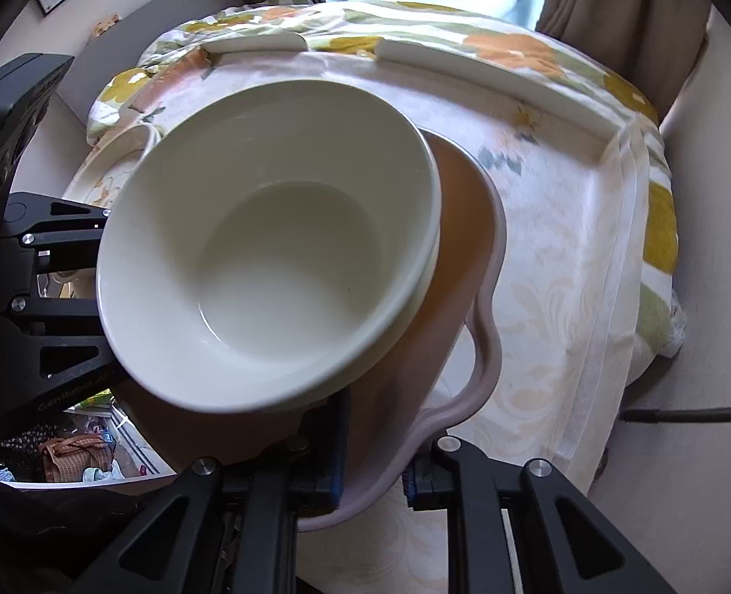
Prompt: distance from camera to the spot at column 278, row 222?
Response: Looks like 12.0 centimetres.

Prompt: If I'm looking through this camera, how far away is the spot at column 400, row 168?
Response: Roughly 8.7 centimetres.

Prompt: Which of the two, the spot at column 496, row 299 or the spot at column 189, row 243, is further from the camera?
Response: That would be the spot at column 496, row 299.

Prompt: Not the pixel distance, the real one: how far is the spot at column 592, row 314 from the spot at column 189, row 243?
Response: Roughly 20.9 centimetres.

Prompt: The spot at column 592, row 314 and the spot at column 316, row 108: which is further from the camera?
Response: The spot at column 592, row 314 is deeper.

Prompt: Measure the straight-line distance from the spot at column 496, row 299 to the spot at column 303, row 124.
Response: That's roughly 13.2 centimetres.

Prompt: In this picture, how far from the camera is the spot at column 303, row 124?
Response: Looks like 10.2 centimetres.

Prompt: Distance of the spot at column 278, row 222 relative to the spot at column 316, row 108?
Response: Around 5.0 centimetres, point to point.

